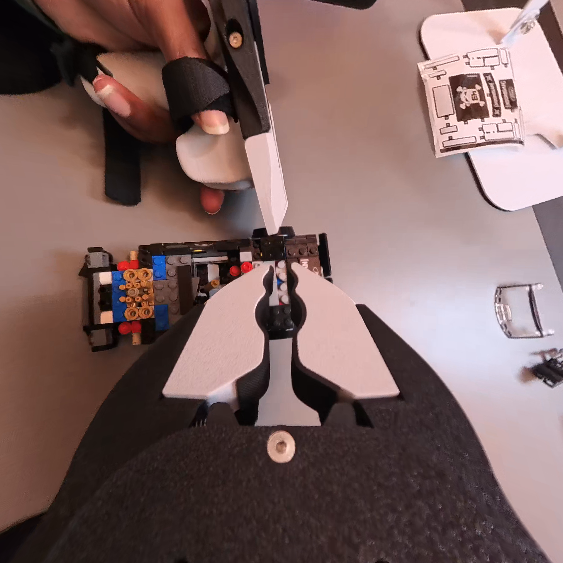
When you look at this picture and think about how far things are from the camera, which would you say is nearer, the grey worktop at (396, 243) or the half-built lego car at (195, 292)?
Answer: the half-built lego car
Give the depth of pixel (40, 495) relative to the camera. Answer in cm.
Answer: ~14.6 cm
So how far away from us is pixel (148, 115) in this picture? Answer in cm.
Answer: ~13.7 cm
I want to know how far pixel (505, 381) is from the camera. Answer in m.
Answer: ~0.213 m
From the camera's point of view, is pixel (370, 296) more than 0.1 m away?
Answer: yes
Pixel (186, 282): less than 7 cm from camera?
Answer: no
